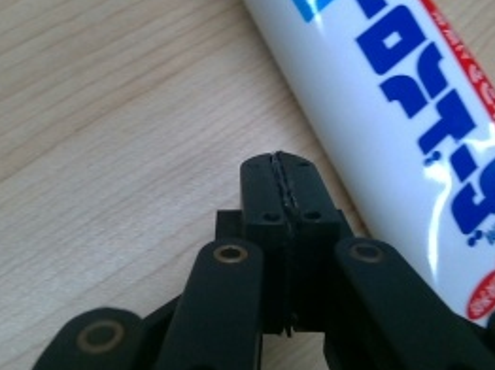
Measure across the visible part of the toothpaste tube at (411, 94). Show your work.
True span ≈ 4.4 cm
Edges: (329, 156), (467, 53)
Span in the image = √((467 − 329)² + (156 − 53)²) = 172 px
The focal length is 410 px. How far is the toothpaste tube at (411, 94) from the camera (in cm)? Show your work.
Depth = focal length × true span ÷ span in the image = 410 × 4.4 ÷ 172 = 10.5 cm
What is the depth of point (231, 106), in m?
0.131
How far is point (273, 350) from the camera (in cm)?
11.3
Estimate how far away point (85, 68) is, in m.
0.132
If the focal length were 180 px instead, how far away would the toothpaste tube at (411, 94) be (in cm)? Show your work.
Depth = focal length × true span ÷ span in the image = 180 × 4.4 ÷ 172 = 4.6 cm
